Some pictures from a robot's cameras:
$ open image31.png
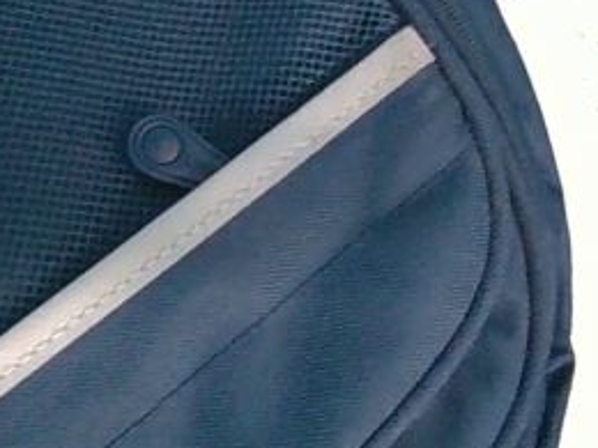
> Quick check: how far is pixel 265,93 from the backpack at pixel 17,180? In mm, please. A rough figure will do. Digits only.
56
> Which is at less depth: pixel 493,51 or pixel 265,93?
pixel 265,93
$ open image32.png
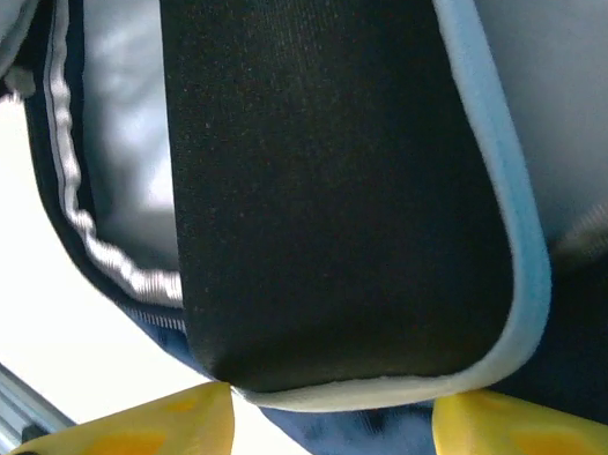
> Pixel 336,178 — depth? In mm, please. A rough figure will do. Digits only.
82
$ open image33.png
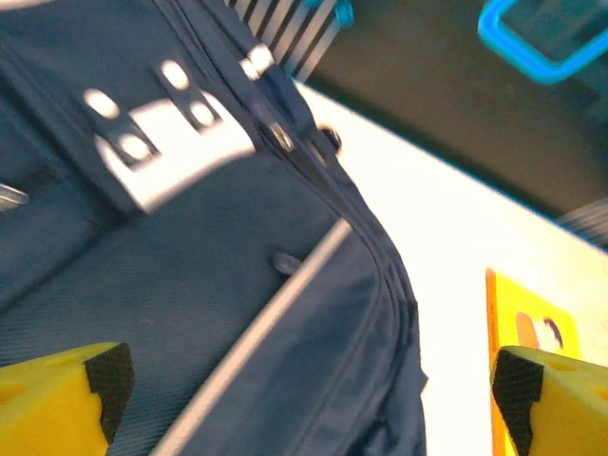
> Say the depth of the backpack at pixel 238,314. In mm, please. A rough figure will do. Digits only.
230
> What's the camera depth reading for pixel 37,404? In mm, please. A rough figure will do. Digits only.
64
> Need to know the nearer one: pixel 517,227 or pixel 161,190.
pixel 161,190
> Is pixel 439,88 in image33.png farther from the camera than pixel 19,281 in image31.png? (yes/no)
Yes
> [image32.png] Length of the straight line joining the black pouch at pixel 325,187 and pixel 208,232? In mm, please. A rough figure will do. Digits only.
29
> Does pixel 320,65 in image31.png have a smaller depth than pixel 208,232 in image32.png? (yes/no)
No
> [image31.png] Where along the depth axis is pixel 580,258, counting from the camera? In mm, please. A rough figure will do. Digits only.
290
